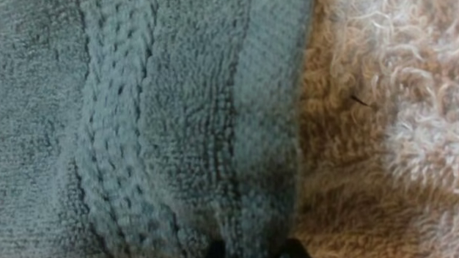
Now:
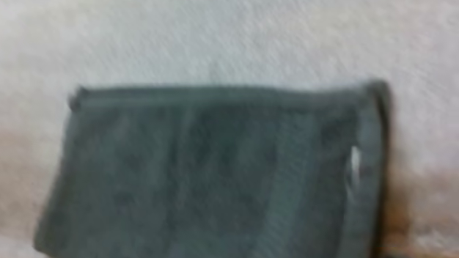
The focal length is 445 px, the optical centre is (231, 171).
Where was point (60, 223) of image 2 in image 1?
out of view
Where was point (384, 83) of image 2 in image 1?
out of view
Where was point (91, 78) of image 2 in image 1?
out of view
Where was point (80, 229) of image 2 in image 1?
out of view
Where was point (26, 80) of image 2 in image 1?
out of view
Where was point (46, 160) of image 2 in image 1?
out of view
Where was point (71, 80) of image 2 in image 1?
out of view
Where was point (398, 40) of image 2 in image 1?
out of view
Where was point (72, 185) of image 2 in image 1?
out of view
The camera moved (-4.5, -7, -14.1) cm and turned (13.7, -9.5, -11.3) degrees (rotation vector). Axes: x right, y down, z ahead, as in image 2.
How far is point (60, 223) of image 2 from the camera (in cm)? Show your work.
Same point in image 1: out of view, so can't triangulate
Depth by eye: about 40.3 cm
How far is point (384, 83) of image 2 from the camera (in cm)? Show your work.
Same point in image 1: out of view, so can't triangulate
Depth by eye: about 27.0 cm
